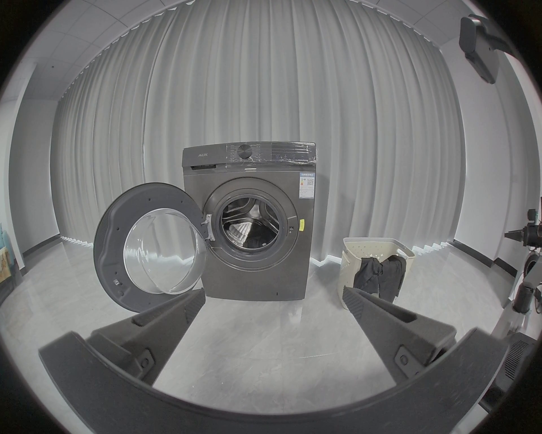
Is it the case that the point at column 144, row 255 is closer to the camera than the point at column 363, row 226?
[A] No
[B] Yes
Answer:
B
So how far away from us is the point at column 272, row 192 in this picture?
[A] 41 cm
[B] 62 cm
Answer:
B
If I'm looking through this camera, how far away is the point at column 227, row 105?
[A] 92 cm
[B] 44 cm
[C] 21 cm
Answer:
A
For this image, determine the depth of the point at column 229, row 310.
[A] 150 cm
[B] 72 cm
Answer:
B
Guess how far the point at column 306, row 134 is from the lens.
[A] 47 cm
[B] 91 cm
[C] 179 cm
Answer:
B
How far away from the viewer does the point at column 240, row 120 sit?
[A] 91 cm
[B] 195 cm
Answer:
A
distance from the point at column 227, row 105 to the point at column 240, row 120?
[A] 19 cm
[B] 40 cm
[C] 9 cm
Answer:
A
